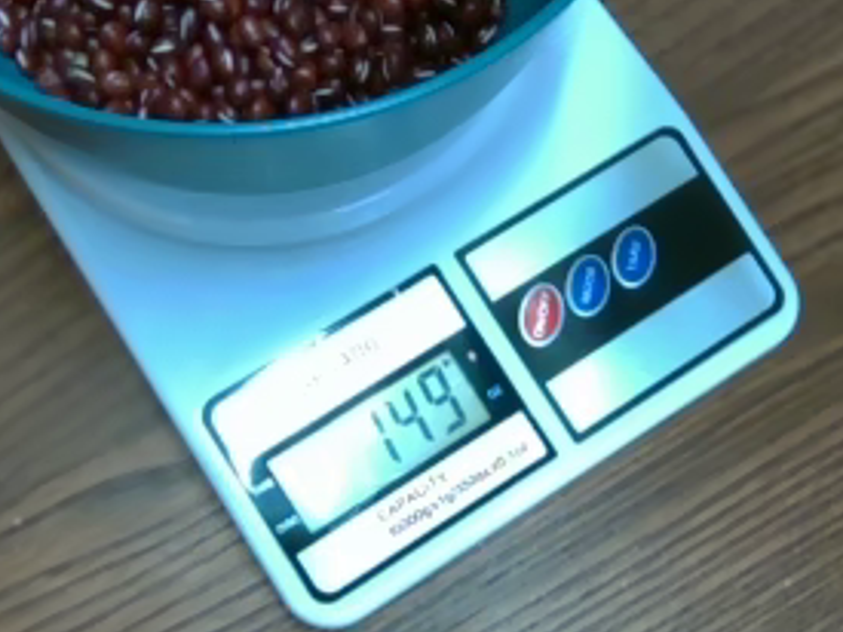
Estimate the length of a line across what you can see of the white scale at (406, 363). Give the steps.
True size ≈ 15.0 cm
Edges: (151, 379), (649, 72)
Size in pixels = √((649 − 151)² + (379 − 72)²) = 585 px
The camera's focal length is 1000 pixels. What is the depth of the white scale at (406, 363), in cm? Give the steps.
Distance from the camera = focal length × true size / size in pixels = 1000 × 15.0 / 585 = 25.6 cm
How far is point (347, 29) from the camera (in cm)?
21.9
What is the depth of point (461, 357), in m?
0.244
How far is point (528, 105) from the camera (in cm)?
25.3
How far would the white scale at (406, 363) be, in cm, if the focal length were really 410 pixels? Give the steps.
Distance from the camera = focal length × true size / size in pixels = 410 × 15.0 / 585 = 10.5 cm
